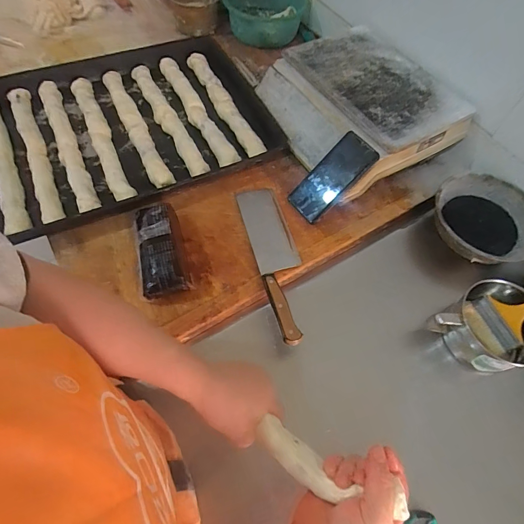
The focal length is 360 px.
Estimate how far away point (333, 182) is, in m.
0.61
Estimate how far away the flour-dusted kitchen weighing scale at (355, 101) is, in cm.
71.0
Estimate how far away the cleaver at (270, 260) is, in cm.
58.8
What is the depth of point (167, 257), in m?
0.53
